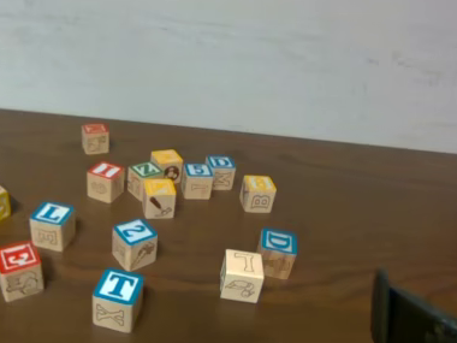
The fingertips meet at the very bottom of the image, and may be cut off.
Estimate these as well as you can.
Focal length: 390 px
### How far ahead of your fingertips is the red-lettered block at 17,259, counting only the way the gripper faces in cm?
~17.4 centimetres

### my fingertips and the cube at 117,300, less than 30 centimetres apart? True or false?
true

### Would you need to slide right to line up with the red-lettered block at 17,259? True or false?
false

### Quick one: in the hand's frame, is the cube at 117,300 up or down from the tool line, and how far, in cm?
11.4 centimetres down

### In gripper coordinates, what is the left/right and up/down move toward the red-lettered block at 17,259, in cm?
11.9 centimetres left; 10.3 centimetres down

